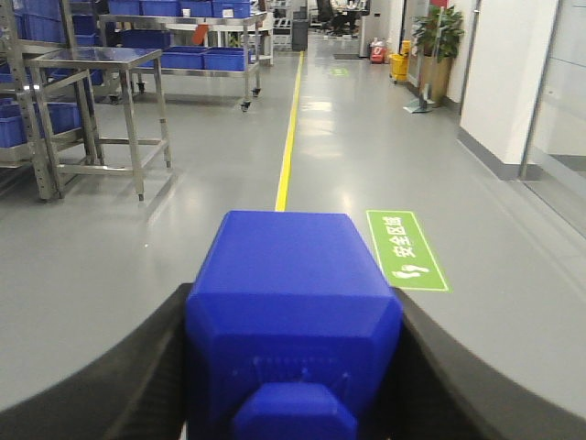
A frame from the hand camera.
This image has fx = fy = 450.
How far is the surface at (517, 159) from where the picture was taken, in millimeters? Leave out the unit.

3019

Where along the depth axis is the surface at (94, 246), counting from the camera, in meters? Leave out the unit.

2.159

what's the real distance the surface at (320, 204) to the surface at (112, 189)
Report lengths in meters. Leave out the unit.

1.269

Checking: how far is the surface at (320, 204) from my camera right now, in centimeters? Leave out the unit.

263.4

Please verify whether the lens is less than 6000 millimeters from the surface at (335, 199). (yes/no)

yes

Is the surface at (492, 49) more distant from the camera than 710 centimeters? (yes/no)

no

